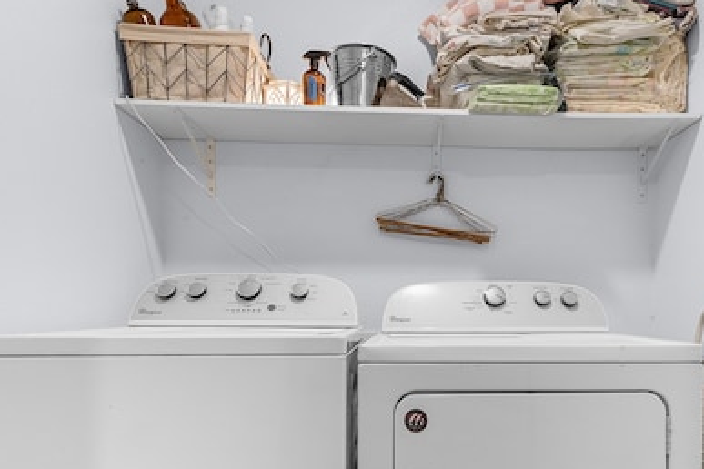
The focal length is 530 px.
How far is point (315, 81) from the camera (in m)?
1.650
